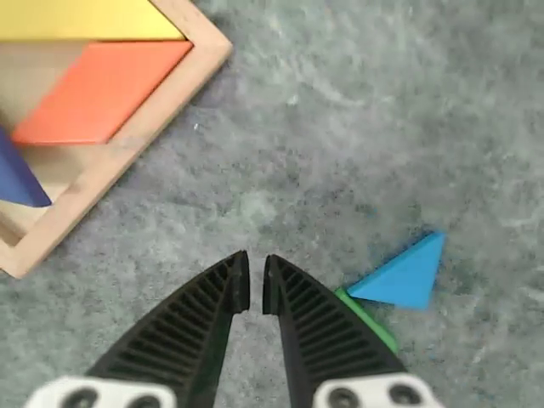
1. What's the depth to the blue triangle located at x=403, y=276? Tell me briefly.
Maybe 16.3 cm.
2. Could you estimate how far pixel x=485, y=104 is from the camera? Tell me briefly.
Looks like 15.8 cm.
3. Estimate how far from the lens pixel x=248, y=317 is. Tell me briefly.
About 16.9 cm.
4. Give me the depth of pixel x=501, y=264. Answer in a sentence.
Pixel x=501, y=264 sits about 17.3 cm away.
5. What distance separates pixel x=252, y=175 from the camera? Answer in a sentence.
It's about 15.6 cm away.
